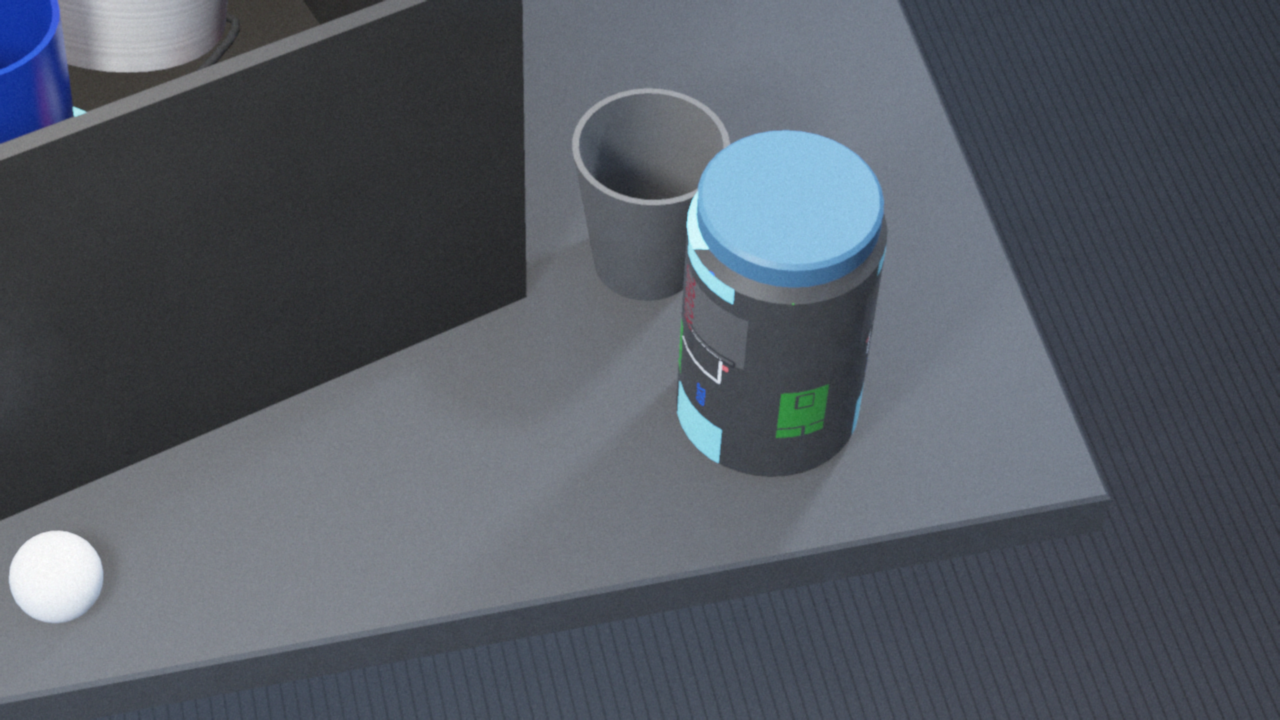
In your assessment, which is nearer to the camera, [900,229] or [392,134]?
[392,134]

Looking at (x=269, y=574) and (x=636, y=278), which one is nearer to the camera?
(x=269, y=574)

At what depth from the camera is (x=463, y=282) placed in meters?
1.169

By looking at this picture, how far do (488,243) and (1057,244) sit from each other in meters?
1.268

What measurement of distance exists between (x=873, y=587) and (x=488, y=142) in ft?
3.495

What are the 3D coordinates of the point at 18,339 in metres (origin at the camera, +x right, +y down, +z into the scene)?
(-0.261, -0.009, 1.035)

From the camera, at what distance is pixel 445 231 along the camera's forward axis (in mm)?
1134

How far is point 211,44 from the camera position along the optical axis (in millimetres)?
1174

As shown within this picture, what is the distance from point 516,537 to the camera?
1.119m

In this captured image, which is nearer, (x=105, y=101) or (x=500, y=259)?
(x=500, y=259)

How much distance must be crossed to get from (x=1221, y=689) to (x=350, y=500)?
112.0cm

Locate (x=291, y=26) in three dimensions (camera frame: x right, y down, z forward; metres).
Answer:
(-0.185, -0.178, 1.311)

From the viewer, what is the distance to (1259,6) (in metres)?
2.542

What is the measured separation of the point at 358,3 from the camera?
1.234m

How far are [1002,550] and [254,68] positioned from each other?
1.253 meters

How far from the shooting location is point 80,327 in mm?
1050

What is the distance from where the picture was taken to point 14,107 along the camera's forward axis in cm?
105.6

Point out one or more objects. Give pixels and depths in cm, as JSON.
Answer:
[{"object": "jar", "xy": [779, 302], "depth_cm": 103.6}, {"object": "ball", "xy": [56, 577], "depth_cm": 105.6}]
